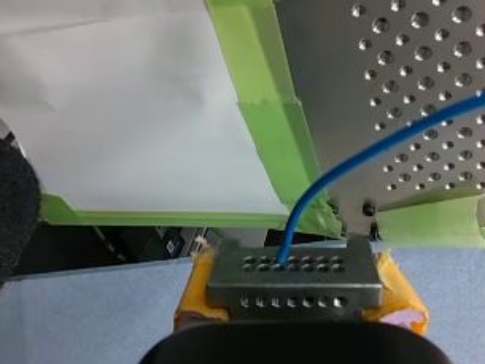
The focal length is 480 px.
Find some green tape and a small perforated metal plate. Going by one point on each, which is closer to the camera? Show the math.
Green tape: pixel (264, 104), depth ≈ 31.7 cm
Small perforated metal plate: pixel (296, 282), depth ≈ 11.0 cm
Compare the depths: 11.0 < 31.7
Closer to the camera: small perforated metal plate
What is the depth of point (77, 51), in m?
0.34
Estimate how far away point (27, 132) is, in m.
0.44
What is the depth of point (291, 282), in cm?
11.0
